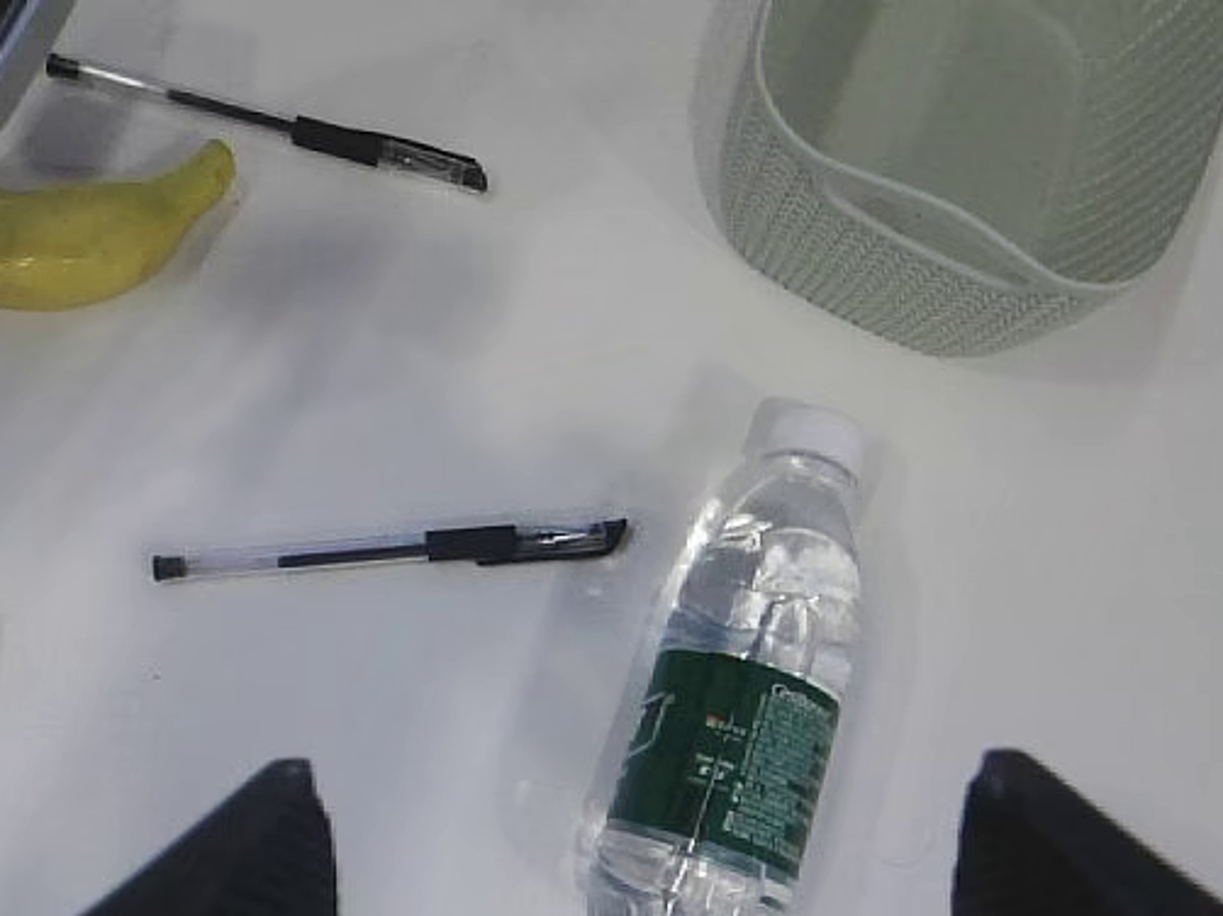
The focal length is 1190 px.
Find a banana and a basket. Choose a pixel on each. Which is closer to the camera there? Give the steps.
Banana: pixel (76, 244), depth ≈ 36.9 cm
Basket: pixel (953, 171), depth ≈ 48.4 cm
Depths: 36.9 < 48.4
Closer to the camera: banana
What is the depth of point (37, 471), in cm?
37.6
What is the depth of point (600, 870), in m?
0.348
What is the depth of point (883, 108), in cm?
48.4
